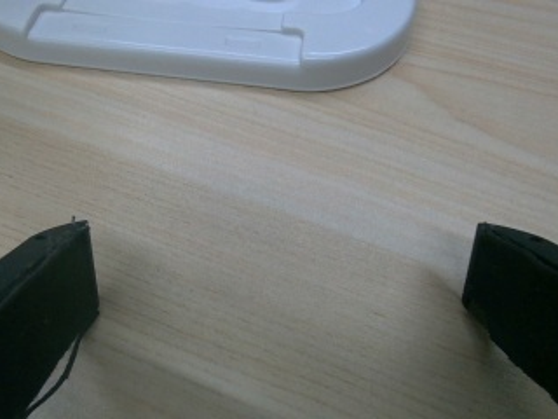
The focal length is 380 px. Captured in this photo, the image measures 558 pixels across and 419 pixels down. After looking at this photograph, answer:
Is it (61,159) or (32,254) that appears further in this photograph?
(61,159)

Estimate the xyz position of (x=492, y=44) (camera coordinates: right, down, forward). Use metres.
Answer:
(0.079, -0.062, 0.148)

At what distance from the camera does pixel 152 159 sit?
11.5cm

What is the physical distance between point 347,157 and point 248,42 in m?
0.051

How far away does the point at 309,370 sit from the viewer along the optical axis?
0.091 metres

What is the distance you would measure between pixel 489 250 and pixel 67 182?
11.1 cm

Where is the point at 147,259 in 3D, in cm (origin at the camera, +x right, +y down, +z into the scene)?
(-3.6, 1.4, 10.1)

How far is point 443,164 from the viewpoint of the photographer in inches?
4.77

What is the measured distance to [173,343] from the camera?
9.1cm

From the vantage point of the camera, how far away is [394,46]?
0.131m

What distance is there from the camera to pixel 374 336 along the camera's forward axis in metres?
0.096

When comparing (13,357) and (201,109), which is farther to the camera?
(201,109)

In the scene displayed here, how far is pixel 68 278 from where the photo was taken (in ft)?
0.225

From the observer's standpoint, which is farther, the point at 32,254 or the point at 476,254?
the point at 476,254

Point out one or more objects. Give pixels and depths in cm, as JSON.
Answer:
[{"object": "white lid", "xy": [225, 34], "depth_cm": 12.8}]

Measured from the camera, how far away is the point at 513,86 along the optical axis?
0.454 feet

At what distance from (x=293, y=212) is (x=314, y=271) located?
0.060 feet

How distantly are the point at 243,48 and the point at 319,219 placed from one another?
63 millimetres
